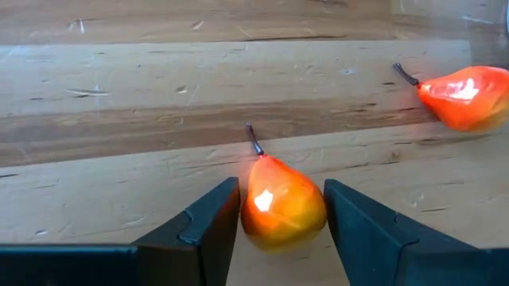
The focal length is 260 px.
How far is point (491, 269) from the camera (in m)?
0.037
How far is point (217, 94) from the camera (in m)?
0.108
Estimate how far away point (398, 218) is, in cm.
6.8
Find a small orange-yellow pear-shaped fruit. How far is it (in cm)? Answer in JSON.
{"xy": [283, 202], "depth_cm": 8.7}
